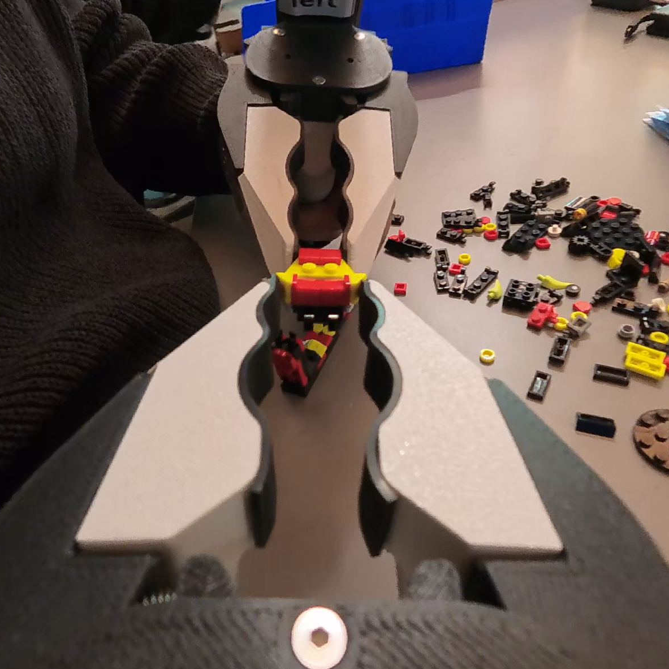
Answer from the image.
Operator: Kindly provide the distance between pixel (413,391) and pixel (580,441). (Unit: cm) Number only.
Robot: 16.4
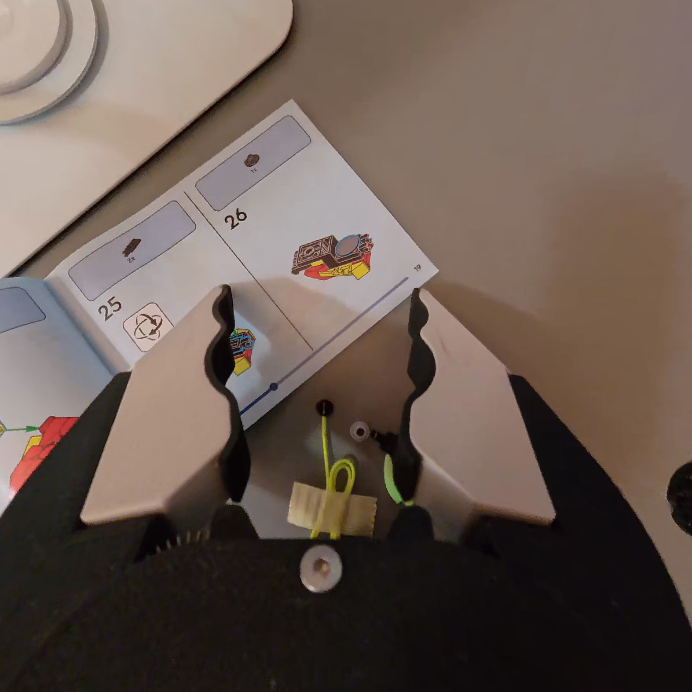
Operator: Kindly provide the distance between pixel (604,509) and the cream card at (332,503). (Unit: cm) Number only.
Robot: 9.8
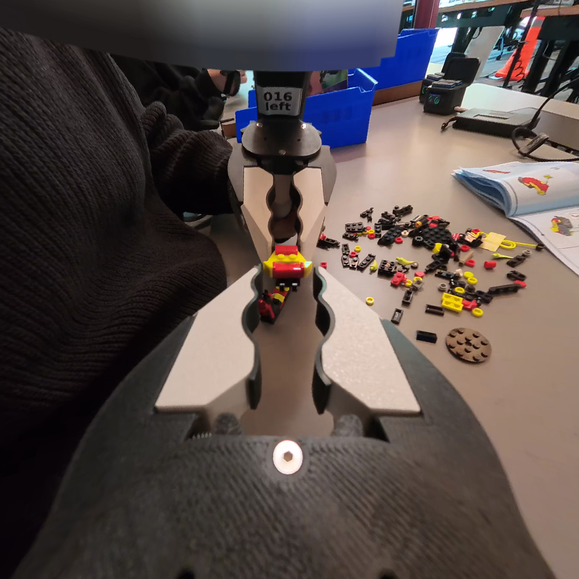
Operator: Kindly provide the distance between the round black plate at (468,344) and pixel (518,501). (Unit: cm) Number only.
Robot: 10.2
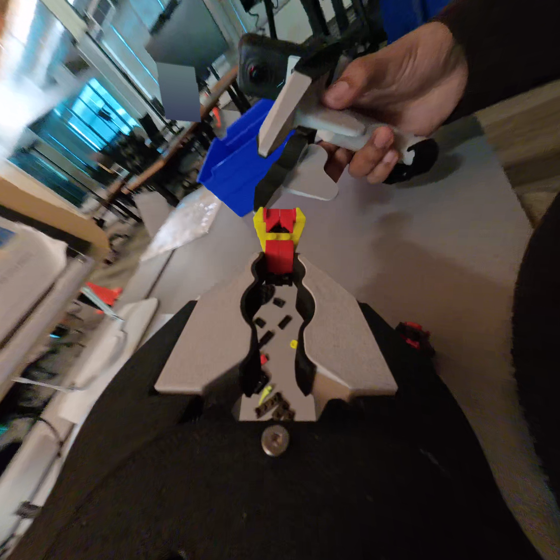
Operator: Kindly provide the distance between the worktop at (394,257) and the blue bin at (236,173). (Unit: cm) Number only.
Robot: 29.1
